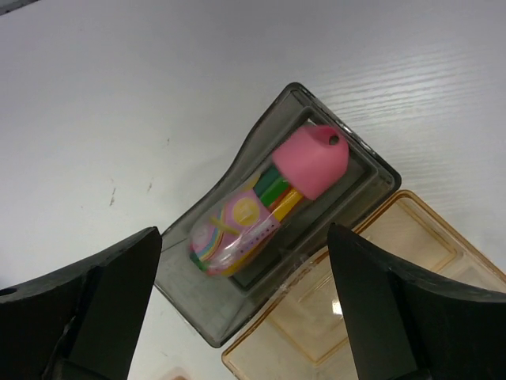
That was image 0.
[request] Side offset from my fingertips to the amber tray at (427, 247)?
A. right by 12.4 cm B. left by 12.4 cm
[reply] A
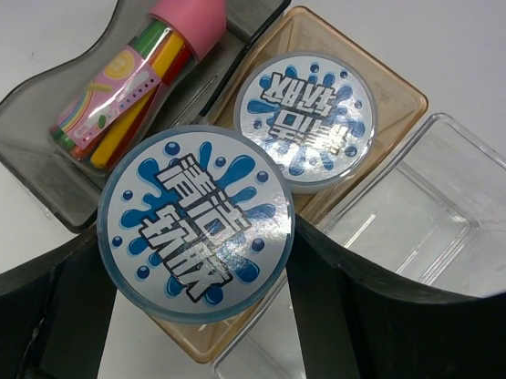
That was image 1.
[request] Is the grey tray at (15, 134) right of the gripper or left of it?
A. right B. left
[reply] B
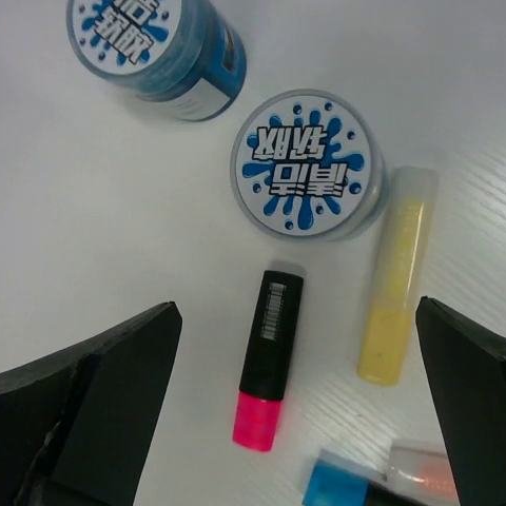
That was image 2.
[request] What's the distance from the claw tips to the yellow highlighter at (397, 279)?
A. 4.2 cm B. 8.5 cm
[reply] B
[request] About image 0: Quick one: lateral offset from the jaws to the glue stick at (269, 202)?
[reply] Right by 1.5 cm.
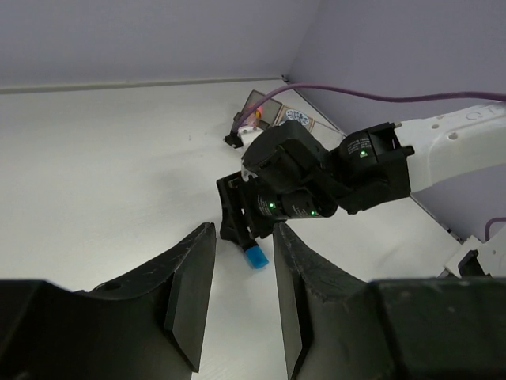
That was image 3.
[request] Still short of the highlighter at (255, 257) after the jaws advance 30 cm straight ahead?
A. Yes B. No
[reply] B
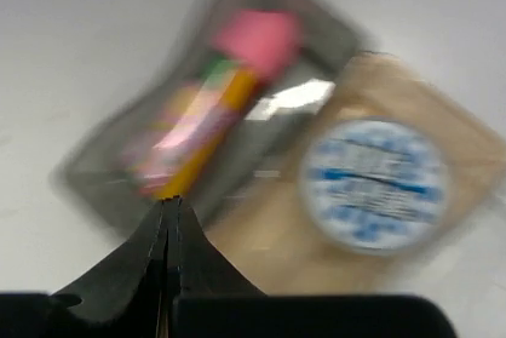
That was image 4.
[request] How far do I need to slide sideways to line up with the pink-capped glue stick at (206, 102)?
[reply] Right by 1.5 cm.
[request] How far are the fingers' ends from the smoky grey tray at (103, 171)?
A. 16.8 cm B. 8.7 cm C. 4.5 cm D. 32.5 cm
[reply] A
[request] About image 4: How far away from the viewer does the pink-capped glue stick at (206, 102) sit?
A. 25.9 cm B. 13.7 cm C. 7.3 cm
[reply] A
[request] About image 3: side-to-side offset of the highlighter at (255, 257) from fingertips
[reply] Right by 0.7 cm.
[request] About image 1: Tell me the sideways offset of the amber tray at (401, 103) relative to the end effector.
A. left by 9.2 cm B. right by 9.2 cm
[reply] B
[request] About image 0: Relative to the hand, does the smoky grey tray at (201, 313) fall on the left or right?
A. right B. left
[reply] B
